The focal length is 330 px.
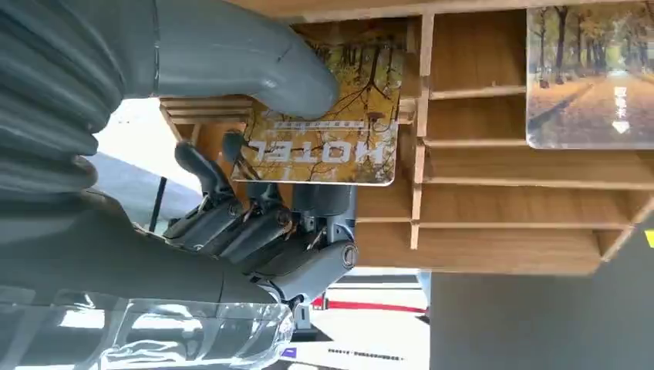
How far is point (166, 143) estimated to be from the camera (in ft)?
1.117

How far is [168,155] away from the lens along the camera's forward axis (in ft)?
1.220
